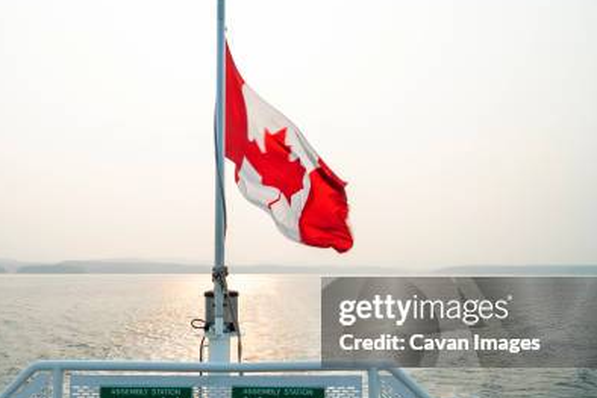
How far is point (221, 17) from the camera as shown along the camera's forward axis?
693 centimetres

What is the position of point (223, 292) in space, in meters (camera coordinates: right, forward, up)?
(-0.79, 5.80, -0.98)

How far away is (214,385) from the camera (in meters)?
4.77

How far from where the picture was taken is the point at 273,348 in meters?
54.2

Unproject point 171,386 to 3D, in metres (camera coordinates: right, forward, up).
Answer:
(-1.09, 4.70, -1.62)

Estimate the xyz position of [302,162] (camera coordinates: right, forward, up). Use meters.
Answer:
(0.04, 7.57, 0.48)

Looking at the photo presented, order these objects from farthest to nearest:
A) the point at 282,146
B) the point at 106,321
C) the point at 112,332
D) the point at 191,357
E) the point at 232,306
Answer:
the point at 106,321
the point at 112,332
the point at 191,357
the point at 282,146
the point at 232,306

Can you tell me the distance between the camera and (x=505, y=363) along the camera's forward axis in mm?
52190

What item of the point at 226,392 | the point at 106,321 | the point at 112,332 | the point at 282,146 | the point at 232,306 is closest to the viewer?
the point at 226,392

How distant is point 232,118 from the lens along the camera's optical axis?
753 centimetres

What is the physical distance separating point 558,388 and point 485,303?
33.2 m

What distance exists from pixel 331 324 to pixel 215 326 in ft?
234

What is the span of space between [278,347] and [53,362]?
52696 mm

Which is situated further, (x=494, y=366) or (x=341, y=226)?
(x=494, y=366)

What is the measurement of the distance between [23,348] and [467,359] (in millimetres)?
42506

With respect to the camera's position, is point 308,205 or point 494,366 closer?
point 308,205

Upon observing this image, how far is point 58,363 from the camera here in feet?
15.2

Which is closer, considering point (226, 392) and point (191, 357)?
point (226, 392)

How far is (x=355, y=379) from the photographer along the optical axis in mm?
4964

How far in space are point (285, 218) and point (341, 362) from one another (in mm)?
3660

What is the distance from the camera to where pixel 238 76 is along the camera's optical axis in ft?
25.3

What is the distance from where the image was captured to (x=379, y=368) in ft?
15.6

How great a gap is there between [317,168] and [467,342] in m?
44.6
